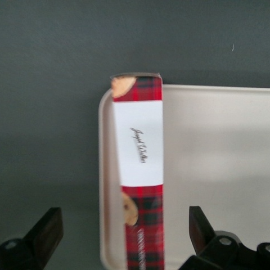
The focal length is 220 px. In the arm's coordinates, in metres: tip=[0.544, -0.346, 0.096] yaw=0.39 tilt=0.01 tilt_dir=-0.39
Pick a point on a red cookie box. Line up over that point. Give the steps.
Red cookie box: at (138, 169)
Going straight down, the gripper lands at: (125, 197)
Gap right in the picture: about 0.011 m
Gap up in the picture: about 0.025 m
Picture right, in the arm's axes = (cos(yaw), sin(yaw)) = (cos(0.39), sin(0.39)) = (0.925, 0.380)
Picture up, in the arm's axes = (-sin(yaw), cos(yaw)) = (-0.380, 0.925)
Move = gap right * picture right + gap up * picture up = 0.011 * (0.925, 0.380) + 0.025 * (-0.380, 0.925) = (0.001, 0.027) m
Target = tip + move = (0.544, -0.346) + (0.001, 0.027) = (0.545, -0.319) m
Distance to move = sqrt(0.001^2 + 0.027^2) = 0.027 m
Lined up before moving (within 0.02 m)? 0.027 >= 0.02, so no
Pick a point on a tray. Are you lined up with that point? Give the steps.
Tray: at (239, 169)
Going straight down, the gripper lands at: (125, 197)
Gap right in the picture: about 0.130 m
Gap up in the picture: about -0.003 m
Picture right, in the arm's axes = (cos(yaw), sin(yaw)) = (cos(0.39), sin(0.39)) = (0.925, 0.380)
Picture up, in the arm's axes = (-sin(yaw), cos(yaw)) = (-0.380, 0.925)
Move = gap right * picture right + gap up * picture up = 0.130 * (0.925, 0.380) + (-0.003) * (-0.380, 0.925) = (0.121, 0.047) m
Target = tip + move = (0.544, -0.346) + (0.121, 0.047) = (0.665, -0.299) m
Distance to move = sqrt(0.121^2 + 0.047^2) = 0.130 m
Lined up (within 0.02 m)? 0.130 >= 0.02, so no
